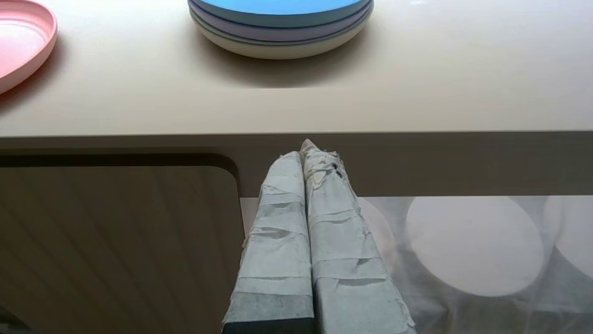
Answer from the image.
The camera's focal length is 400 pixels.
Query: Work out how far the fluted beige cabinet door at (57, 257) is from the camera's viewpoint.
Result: 469 mm
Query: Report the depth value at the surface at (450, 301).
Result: 677 mm
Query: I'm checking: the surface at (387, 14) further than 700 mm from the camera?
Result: No
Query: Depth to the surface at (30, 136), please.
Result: 321 mm
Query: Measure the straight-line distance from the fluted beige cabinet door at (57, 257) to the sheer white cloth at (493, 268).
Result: 677 mm
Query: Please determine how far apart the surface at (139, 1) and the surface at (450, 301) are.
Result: 650 mm
